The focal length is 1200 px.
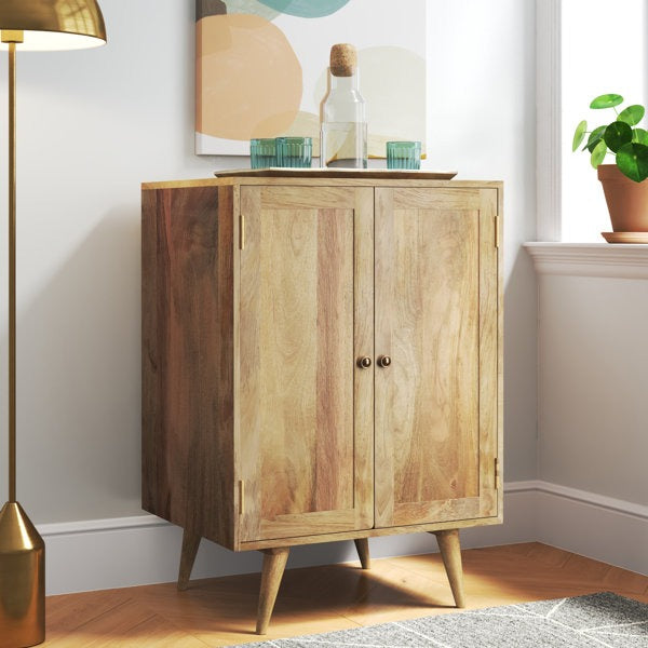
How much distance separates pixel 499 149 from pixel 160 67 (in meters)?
1.11

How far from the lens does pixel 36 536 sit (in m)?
2.71

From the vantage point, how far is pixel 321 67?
3.30 meters

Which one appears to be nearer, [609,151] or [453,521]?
[453,521]

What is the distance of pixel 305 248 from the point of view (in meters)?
2.79

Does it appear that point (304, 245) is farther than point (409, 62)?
No

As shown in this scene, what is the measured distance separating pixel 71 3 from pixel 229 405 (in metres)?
0.94

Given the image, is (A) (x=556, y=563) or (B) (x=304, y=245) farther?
(A) (x=556, y=563)

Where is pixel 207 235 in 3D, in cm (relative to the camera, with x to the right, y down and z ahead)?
(-27, -20, 279)

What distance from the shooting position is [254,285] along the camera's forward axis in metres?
2.72

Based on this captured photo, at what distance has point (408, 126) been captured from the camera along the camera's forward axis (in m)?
3.45

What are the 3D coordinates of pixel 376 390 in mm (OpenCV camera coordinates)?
(127, 161, 2896)

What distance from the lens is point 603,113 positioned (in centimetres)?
372

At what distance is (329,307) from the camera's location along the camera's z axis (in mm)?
2824

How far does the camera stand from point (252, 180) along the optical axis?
2.69 m

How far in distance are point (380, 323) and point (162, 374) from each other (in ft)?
1.91

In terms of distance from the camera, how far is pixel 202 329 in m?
2.83

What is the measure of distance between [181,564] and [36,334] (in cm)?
71

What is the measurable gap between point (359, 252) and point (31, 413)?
940 millimetres

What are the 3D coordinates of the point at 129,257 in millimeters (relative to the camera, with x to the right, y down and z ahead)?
(-512, -174, 3148)

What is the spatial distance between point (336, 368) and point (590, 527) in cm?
113
